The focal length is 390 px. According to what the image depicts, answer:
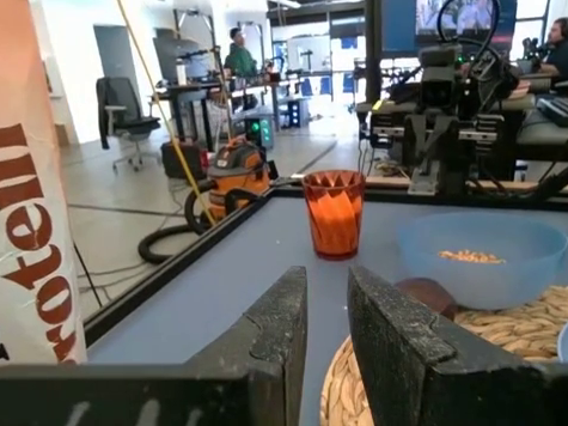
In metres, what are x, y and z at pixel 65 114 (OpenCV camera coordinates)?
(-2.865, -1.294, 5.161)

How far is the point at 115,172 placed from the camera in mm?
4598

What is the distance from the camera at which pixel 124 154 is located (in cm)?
482.3

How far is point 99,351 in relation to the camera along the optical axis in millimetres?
406

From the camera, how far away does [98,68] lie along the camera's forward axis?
202.24 inches

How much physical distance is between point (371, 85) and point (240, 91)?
158.72 inches

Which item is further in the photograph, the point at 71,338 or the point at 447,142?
the point at 447,142

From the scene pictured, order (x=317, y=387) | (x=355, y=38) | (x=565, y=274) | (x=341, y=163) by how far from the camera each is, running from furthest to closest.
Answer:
(x=355, y=38), (x=341, y=163), (x=565, y=274), (x=317, y=387)

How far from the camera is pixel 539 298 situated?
1.304ft

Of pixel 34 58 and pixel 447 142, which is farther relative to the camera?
pixel 447 142

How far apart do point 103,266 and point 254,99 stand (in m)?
3.207

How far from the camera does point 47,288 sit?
0.088 metres

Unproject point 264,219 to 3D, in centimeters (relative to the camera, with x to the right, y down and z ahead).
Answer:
(-3.4, 1.2, 71.7)

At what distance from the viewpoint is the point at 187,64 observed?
4154mm

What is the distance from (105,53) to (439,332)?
5964mm

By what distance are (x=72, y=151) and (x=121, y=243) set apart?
328.2 centimetres

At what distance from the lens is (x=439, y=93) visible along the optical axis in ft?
1.759

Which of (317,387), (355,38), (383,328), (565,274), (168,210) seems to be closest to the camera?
(383,328)

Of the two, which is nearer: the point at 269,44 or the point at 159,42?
the point at 159,42

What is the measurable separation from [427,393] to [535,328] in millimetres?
377

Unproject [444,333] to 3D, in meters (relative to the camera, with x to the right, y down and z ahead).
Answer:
(0.027, 0.020, 0.064)

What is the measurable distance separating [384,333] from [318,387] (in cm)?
28.3

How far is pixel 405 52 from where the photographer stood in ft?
3.314
